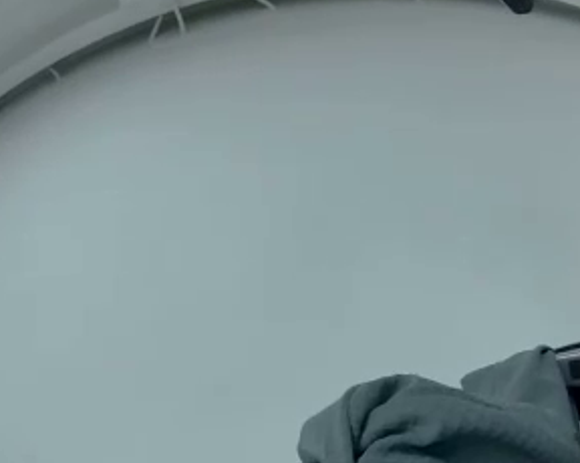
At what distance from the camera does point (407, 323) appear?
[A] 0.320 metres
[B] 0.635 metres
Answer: B
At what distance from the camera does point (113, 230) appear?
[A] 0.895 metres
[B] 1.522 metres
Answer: A
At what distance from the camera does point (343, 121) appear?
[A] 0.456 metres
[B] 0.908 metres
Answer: B
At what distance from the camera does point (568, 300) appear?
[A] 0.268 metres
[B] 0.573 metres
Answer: B
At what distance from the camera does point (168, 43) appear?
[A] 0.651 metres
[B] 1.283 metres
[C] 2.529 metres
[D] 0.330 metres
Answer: B
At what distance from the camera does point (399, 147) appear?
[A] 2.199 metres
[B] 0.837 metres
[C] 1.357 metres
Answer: B
